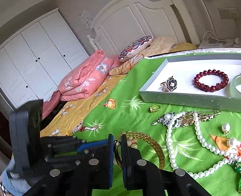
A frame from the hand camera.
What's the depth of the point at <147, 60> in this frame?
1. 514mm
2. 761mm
1. 514mm
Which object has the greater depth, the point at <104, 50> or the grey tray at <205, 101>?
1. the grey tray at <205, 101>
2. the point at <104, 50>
2. the point at <104, 50>
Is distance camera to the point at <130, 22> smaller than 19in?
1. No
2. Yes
1. No
